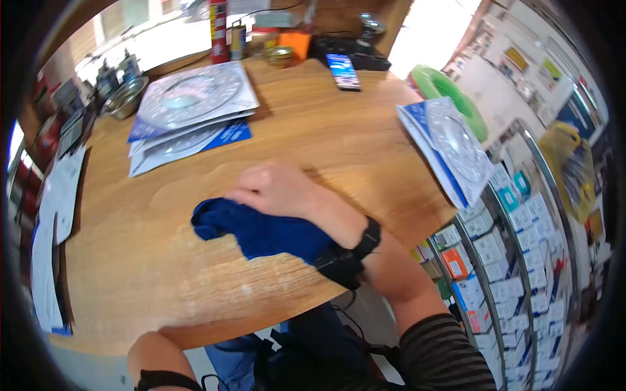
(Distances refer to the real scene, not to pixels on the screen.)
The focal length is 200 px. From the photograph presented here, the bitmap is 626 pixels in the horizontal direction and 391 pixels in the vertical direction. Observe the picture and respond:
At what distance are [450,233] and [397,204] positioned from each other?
620mm

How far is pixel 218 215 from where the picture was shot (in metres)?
0.260

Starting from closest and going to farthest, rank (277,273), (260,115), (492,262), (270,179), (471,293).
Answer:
(270,179)
(277,273)
(260,115)
(492,262)
(471,293)

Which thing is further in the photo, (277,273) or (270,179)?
(277,273)

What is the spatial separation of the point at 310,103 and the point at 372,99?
0.663ft

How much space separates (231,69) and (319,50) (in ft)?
1.103

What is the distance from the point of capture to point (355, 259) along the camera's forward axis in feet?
0.771

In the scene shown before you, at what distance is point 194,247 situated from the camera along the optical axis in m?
0.260

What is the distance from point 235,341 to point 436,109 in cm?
82.1

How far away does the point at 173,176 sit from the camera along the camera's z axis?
0.975 feet

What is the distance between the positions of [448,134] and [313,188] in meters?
0.389

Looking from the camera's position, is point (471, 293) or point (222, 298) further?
point (471, 293)

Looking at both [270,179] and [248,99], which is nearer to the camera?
[270,179]

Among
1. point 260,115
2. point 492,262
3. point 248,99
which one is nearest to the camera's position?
point 248,99

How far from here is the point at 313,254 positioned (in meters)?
0.286

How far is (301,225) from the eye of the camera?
28.0 centimetres

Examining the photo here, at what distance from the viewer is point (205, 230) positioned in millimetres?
262

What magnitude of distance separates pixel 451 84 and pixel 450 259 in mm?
953

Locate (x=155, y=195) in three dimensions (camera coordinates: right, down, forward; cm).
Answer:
(-28.5, -0.4, 27.7)

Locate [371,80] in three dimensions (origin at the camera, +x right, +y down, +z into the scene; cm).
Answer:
(21.6, -44.6, 65.2)

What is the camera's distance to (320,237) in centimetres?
28.7

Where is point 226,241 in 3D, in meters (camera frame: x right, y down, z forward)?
(-0.129, 0.066, 0.270)

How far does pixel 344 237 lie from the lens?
24.8cm
